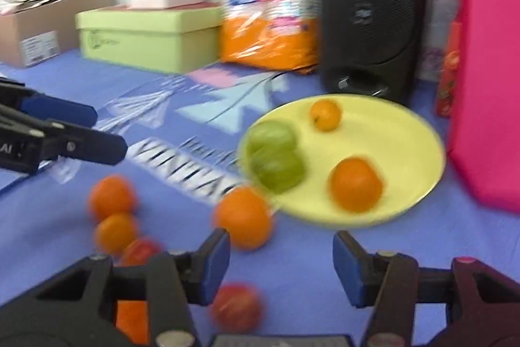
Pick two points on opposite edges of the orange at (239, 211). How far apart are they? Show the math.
True size ~ 4.4 cm
Opposite edges: (225, 195), (266, 242)
Apparent size = sqrt((266 - 225)**2 + (242 - 195)**2) = 62 px
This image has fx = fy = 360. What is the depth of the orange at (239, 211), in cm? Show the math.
Depth = focal length * true size / apparent size = 360 * 4.4 / 62 = 25.5 cm
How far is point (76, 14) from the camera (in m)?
0.65
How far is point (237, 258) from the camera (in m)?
0.24
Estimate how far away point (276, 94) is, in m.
0.45
